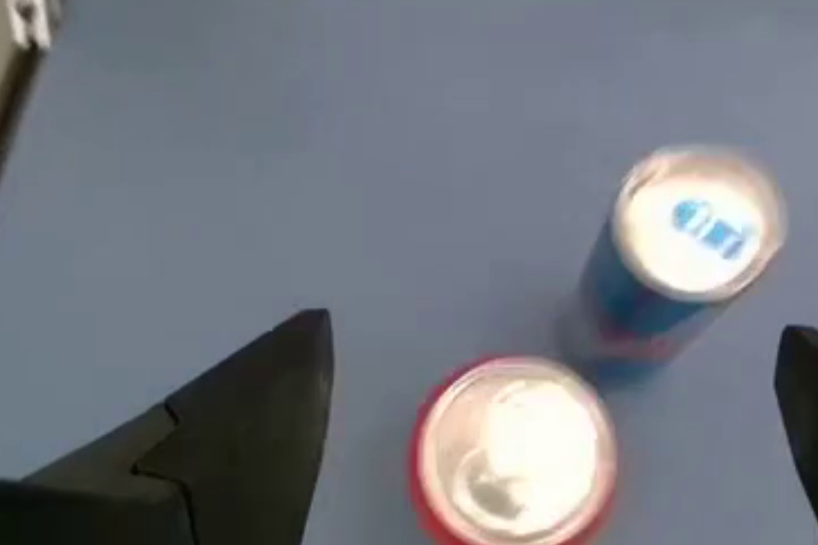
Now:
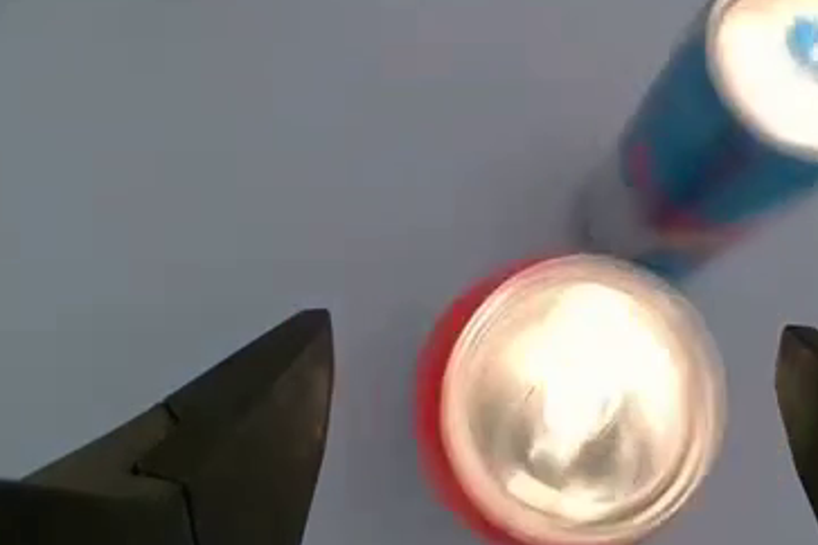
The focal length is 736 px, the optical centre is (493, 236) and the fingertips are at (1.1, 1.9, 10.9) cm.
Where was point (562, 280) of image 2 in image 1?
[508, 375]
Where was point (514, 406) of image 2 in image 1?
[469, 458]
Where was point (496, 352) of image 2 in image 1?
[461, 422]
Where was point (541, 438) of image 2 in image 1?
[489, 480]
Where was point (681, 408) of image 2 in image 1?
[587, 465]
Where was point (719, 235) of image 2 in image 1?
[645, 349]
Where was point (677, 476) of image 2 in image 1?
[585, 507]
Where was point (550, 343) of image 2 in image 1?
[497, 417]
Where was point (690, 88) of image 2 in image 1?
[611, 246]
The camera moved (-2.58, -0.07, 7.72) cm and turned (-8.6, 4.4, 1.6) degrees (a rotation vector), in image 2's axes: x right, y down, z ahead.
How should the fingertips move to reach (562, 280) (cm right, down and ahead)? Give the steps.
In image 1: (508, 375)
Lens distortion: small
With the camera's turn undone = (508, 375) rotated by (8.6, -4.4, -1.6) degrees = (454, 263)
Shift in x = 454 − 562 = -108 px
Pixels from centre = 454 − 493 = -39 px
Depth = (focal length × move right − pixels from centre × move ahead) ÷ shift = (736 × (-2.58) − (-39) × 7.72) ÷ (-108) = (-1898.88 − (-301.08)) ÷ (-108) = -1597.8 ÷ (-108) = 14.8 cm
Right of the camera = (x − centre x) × depth ÷ focal length = (562 − 493) × 14.8 ÷ 736 = 1.4 cm
Down from the camera = (y − centre y) × depth ÷ focal length = (280 − 236) × 14.8 ÷ 736 = 0.9 cm
From the fingertips = (right, down, depth) − fingertips = (1.4, 0.9, 14.8) − (1.1, 1.9, 10.9) = (0.3, -1.0, 3.9) cm
Between the fingers? no
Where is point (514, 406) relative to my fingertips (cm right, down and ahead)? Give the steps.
In image 1: (469, 458)
Lens distortion: small
With the camera's turn undone = (469, 458) rotated by (8.6, -4.4, -1.6) degrees = (418, 344)
Shift in x = 418 − 514 = -96 px
Pixels from centre = 418 − 493 = -75 px
Depth = (focal length × move right − pixels from centre × move ahead) ÷ shift = (736 × (-2.58) − (-75) × 7.72) ÷ (-96) = (-1898.88 − (-579)) ÷ (-96) = -1319.88 ÷ (-96) = 13.7 cm
Right of the camera = (x − centre x) × depth ÷ focal length = (514 − 493) × 13.7 ÷ 736 = 0.4 cm
Down from the camera = (y − centre y) × depth ÷ focal length = (406 − 236) × 13.7 ÷ 736 = 3.2 cm
From the fingertips = (right, down, depth) − fingertips = (0.4, 3.2, 13.7) − (1.1, 1.9, 10.9) = (-0.7, 1.3, 2.8) cm
Between the fingers? no
